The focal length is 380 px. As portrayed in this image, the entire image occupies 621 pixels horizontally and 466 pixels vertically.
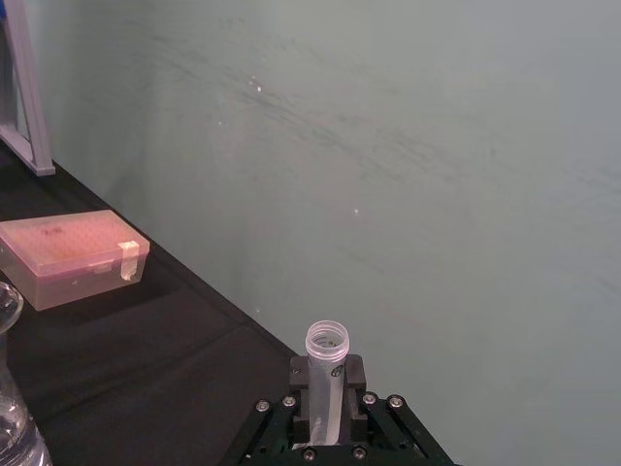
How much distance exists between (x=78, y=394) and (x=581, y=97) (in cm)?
68.6

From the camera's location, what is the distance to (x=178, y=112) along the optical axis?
91.8 cm

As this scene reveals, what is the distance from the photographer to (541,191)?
1.873ft

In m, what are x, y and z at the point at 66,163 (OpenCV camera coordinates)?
(-0.782, -0.226, 1.220)

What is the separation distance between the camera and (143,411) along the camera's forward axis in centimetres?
31.6

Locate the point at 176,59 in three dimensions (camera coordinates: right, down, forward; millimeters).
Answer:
(-313, -410, 894)

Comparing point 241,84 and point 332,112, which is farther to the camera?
point 241,84

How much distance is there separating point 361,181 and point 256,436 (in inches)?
25.08

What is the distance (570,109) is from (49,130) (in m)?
1.41

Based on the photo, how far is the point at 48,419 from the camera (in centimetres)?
28.5

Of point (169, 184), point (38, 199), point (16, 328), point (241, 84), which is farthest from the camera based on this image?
point (169, 184)

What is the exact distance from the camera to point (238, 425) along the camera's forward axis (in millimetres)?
335

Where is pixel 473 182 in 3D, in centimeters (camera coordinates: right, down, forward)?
(26.8, -8.4, 61.9)

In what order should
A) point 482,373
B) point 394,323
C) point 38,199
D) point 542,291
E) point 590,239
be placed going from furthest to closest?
point 394,323
point 482,373
point 542,291
point 590,239
point 38,199

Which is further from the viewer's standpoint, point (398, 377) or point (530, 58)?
point (398, 377)

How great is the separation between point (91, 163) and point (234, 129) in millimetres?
576

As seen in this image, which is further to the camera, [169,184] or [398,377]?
[169,184]

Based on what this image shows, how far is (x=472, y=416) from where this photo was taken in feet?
2.30

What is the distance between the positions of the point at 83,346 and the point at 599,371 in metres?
0.69

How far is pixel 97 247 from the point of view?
1.273 feet

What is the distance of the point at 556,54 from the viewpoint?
53.4 centimetres

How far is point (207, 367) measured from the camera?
0.38 m

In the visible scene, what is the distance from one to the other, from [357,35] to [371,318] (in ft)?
1.75
